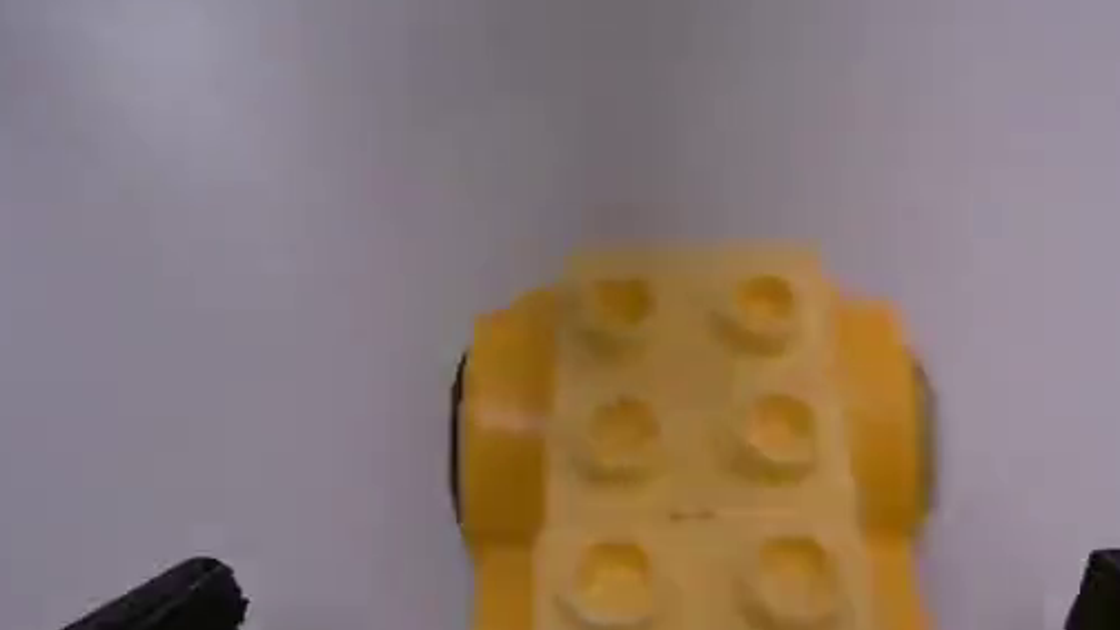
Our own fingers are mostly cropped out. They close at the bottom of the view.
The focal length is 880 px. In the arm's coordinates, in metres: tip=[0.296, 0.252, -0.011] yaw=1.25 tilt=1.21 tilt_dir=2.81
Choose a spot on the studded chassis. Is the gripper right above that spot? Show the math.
Studded chassis: pixel (698, 477)
Going straight down, the gripper lands at: (661, 604)
Error right in the image: about 0.003 m
Error up in the image: about 0.009 m
Image right, in the arm's axes = (cos(yaw), sin(yaw)) = (cos(1.25), sin(1.25)) = (0.315, 0.949)
Image up, in the arm's axes = (-sin(yaw), cos(yaw)) = (-0.949, 0.315)
Move = error right * image right + error up * image up = 0.003 * (0.315, 0.949) + 0.009 * (-0.949, 0.315) = (-0.008, 0.006) m
Target = tip + move = (0.296, 0.252) + (-0.008, 0.006) = (0.288, 0.258) m
Distance to move = sqrt((-0.008)^2 + 0.006^2) = 0.010 m
Lined up (within 0.02 m)? 0.010 < 0.02, so yes
